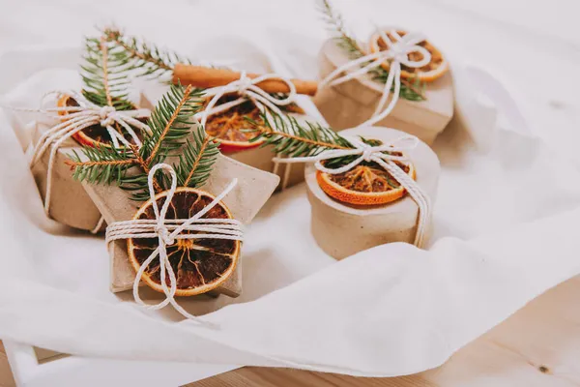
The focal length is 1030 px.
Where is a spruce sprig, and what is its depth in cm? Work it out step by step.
Location: (154, 151)
Endpoints: (78, 180), (202, 128)
Span in the image = sqrt((202 - 78)**2 + (180 - 128)**2) = 134 px
Actual span ~ 7.1 cm
Depth = focal length * actual span / span in the image = 1030 * 7.1 / 134 = 54.6 cm
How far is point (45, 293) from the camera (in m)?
0.508
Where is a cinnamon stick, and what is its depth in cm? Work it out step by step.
Location: (231, 75)
Endpoints: (173, 72), (316, 89)
Span in the image = sqrt((316 - 173)**2 + (89 - 72)**2) = 144 px
Actual span ~ 9.1 cm
Depth = focal length * actual span / span in the image = 1030 * 9.1 / 144 = 65.1 cm
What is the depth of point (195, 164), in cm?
54.5
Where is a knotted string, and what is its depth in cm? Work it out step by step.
Location: (171, 235)
Endpoints: (134, 297), (233, 179)
Span in the image = sqrt((233 - 134)**2 + (297 - 179)**2) = 154 px
Actual span ~ 7.8 cm
Depth = focal length * actual span / span in the image = 1030 * 7.8 / 154 = 52.2 cm
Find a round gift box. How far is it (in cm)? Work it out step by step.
Location: (370, 220)
Endpoints: (318, 243), (437, 158)
Span in the image = sqrt((437 - 318)**2 + (243 - 158)**2) = 146 px
Actual span ~ 8.5 cm
Depth = focal length * actual span / span in the image = 1030 * 8.5 / 146 = 60.0 cm
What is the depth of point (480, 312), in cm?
54.6
